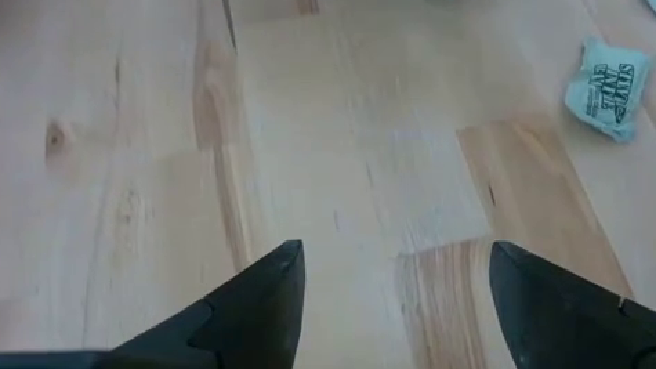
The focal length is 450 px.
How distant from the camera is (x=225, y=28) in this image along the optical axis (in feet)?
0.726

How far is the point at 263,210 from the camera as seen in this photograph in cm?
18.2

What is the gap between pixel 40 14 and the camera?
0.232 metres

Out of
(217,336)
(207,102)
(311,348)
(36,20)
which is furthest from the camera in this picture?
(36,20)

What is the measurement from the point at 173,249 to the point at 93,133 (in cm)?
6.8

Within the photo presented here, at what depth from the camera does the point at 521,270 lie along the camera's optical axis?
8.7cm

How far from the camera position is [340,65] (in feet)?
0.683

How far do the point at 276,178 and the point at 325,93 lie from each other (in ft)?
0.152

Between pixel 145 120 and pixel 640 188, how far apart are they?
21.3 cm

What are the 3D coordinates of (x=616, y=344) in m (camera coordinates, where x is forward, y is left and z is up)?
(0.059, -0.040, -0.022)

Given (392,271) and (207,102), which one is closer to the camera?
(392,271)

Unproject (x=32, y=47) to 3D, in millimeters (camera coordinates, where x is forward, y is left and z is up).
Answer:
(224, 142, 66)

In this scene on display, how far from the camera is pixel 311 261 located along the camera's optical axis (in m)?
0.173

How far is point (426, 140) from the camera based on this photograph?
0.624 ft

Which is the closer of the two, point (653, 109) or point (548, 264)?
point (548, 264)

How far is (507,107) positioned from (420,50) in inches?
1.92

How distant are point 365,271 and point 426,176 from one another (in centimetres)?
4.7

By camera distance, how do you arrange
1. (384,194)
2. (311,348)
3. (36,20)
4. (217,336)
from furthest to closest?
1. (36,20)
2. (384,194)
3. (311,348)
4. (217,336)

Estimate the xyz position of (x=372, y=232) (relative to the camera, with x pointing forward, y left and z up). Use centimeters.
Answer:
(17.6, -1.8, -1.9)

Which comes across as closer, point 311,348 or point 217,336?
point 217,336

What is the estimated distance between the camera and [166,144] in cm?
19.8

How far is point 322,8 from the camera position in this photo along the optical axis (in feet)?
0.731

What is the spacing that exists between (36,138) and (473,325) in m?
0.198
